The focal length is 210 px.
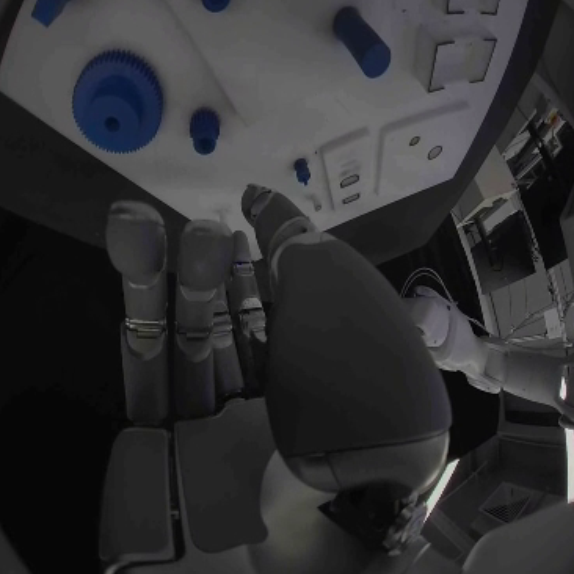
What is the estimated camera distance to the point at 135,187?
0.157m

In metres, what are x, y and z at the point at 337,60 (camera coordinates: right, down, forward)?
(0.033, -0.113, 0.099)

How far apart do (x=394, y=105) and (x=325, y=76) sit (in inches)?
3.46

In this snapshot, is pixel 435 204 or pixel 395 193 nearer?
pixel 395 193

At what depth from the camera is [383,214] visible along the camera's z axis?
0.346 meters

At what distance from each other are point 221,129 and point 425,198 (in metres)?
0.363

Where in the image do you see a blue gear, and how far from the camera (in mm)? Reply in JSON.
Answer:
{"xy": [115, 96], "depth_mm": 73}

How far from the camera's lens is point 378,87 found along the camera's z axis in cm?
13.2

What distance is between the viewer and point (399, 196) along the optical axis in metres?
0.298

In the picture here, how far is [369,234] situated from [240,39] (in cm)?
39.0

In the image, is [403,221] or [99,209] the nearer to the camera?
[99,209]

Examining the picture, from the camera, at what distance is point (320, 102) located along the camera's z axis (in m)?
0.140

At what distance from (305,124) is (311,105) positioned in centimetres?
1.6

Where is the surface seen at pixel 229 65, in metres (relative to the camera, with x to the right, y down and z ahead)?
(-0.032, -0.101, 0.091)

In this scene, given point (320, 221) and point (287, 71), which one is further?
point (320, 221)

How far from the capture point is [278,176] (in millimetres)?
206

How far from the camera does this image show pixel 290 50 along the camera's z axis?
9.1 centimetres

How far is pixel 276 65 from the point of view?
9.7 centimetres
